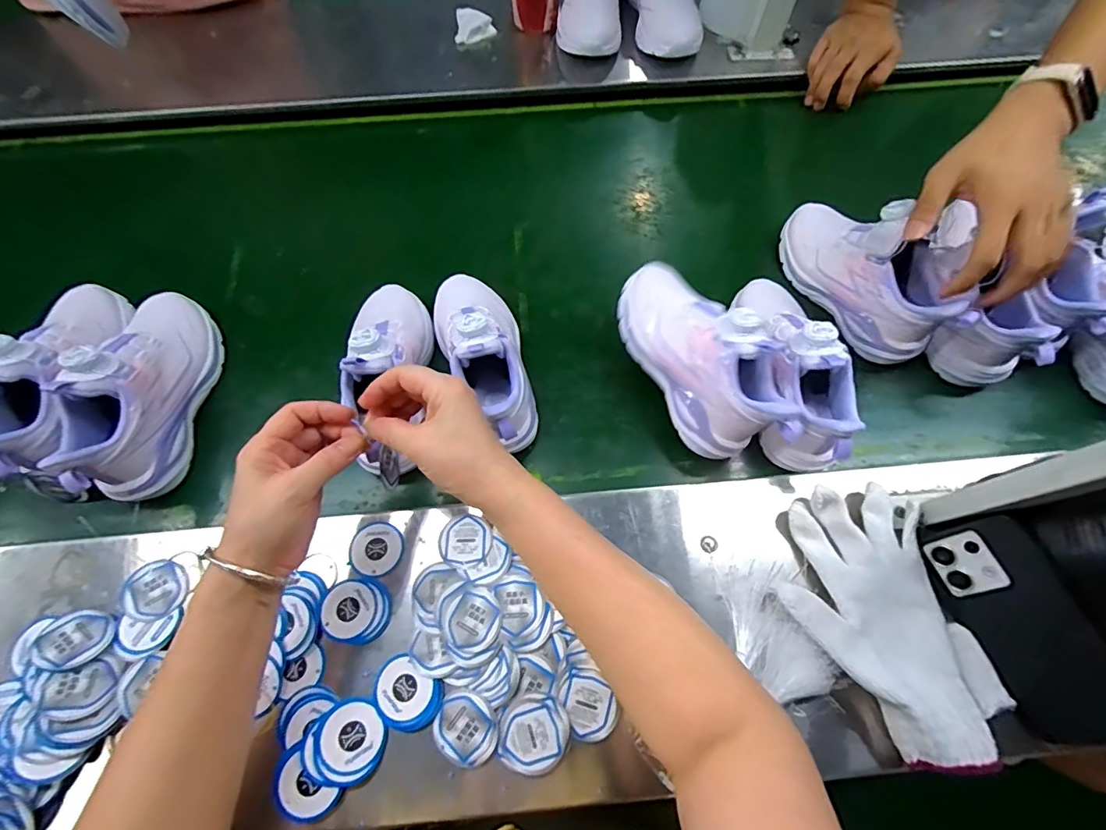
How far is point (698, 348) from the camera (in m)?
0.428
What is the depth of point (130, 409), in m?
0.430
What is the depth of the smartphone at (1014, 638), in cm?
38.4
